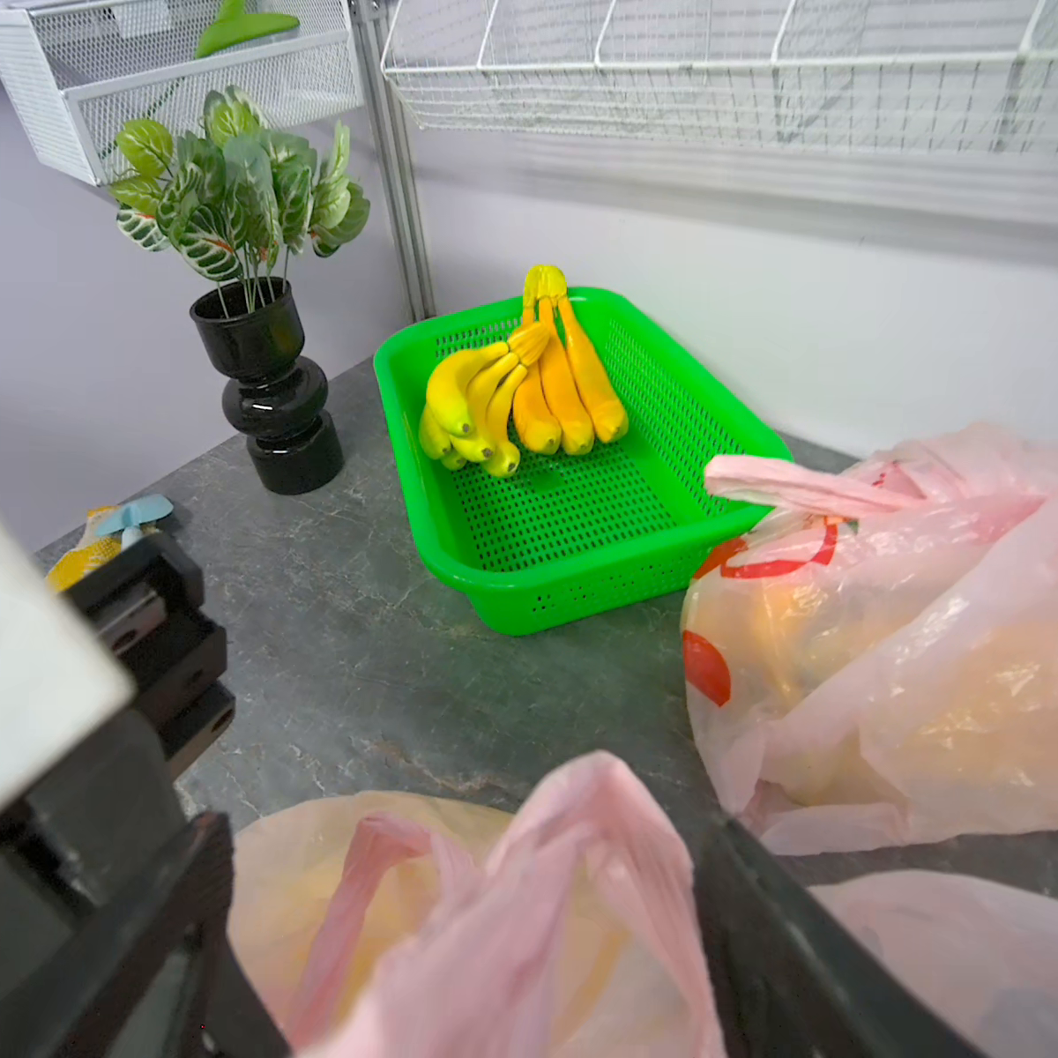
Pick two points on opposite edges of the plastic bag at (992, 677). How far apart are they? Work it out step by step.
Real size ≈ 18.9 cm
Endpoints: (978, 426), (1001, 832)
Size in the image = √((1001 - 978)² + (832 - 426)²) = 407 px
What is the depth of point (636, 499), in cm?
52.8
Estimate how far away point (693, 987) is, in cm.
22.9
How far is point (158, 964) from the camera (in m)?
0.070
